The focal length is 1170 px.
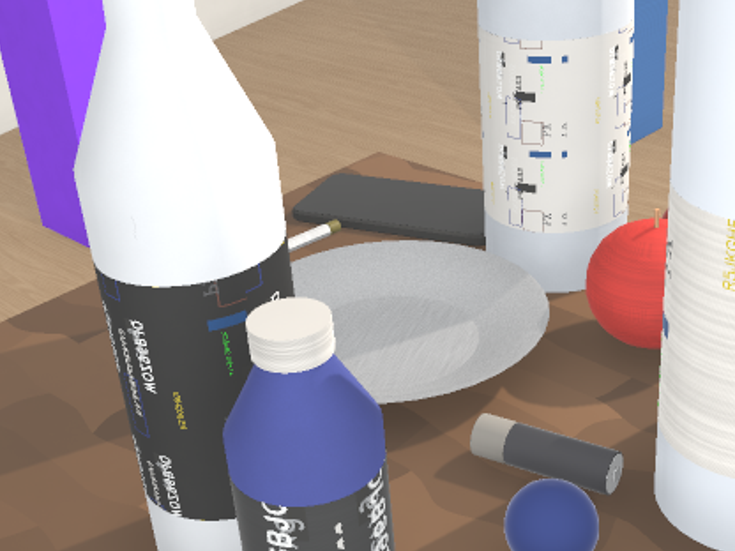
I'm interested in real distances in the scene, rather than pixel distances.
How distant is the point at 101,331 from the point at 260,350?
338 mm

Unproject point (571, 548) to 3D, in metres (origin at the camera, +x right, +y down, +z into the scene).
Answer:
(0.083, 0.111, 0.472)

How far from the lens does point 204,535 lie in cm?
48.5

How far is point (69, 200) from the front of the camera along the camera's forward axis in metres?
2.820

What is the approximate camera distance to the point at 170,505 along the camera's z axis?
1.589 ft

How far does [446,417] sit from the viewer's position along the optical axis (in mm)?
602

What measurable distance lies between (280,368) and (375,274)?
0.329m

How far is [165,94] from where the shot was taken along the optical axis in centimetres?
41.1

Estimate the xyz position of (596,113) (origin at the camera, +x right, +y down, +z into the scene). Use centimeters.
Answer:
(12.8, -9.0, 66.0)

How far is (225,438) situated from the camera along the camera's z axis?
421mm

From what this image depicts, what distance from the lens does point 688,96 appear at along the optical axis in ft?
1.412

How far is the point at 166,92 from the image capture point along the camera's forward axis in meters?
0.411

